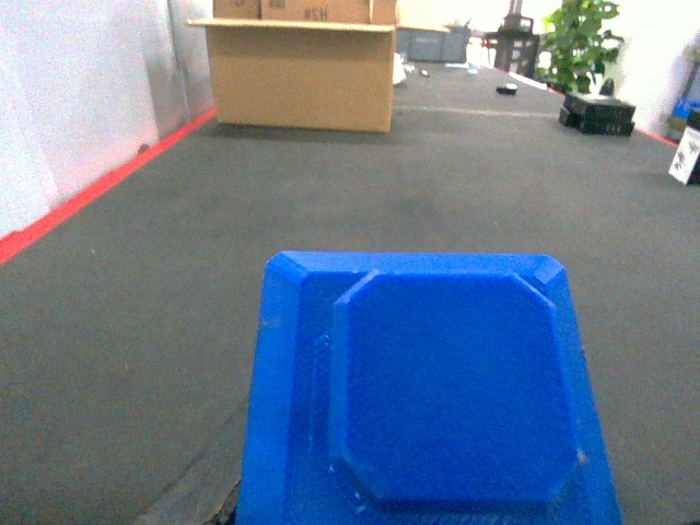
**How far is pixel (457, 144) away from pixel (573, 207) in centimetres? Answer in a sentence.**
The vector from pixel (457, 144) to pixel (573, 207) has a length of 40.3 cm.

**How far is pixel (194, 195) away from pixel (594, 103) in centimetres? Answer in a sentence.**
The vector from pixel (194, 195) to pixel (594, 103) has a length of 107.4 cm.

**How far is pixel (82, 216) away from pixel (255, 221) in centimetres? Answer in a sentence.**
The vector from pixel (82, 216) to pixel (255, 221) has a length of 26.5 cm.

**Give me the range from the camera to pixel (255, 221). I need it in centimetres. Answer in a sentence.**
Pixel (255, 221) sits 67.3 cm from the camera.

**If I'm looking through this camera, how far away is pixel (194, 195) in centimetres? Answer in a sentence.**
The distance from the camera to pixel (194, 195) is 75.9 cm.

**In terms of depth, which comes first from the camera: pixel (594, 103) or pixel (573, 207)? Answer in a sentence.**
Of pixel (594, 103) and pixel (573, 207), nearest the camera position is pixel (573, 207).

